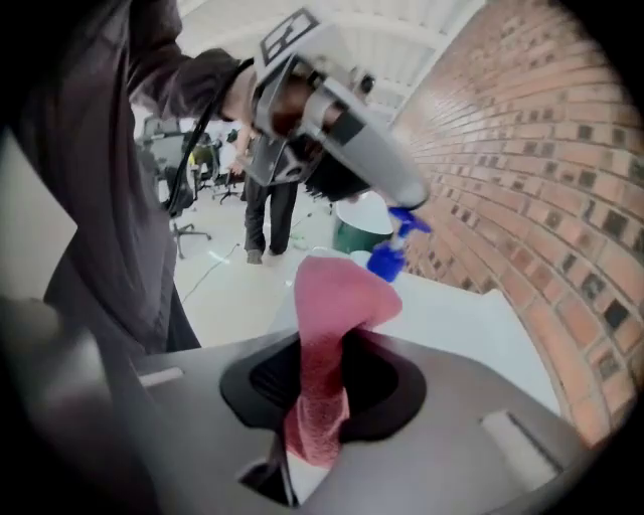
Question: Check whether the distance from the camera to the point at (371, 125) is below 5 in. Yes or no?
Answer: Yes

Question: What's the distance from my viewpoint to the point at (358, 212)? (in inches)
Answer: 63.4 in

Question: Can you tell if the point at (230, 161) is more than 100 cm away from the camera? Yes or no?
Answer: Yes

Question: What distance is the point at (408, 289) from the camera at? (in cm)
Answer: 28.5 cm

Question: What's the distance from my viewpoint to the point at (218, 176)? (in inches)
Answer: 87.9 in

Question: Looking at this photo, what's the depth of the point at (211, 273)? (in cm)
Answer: 121.3 cm

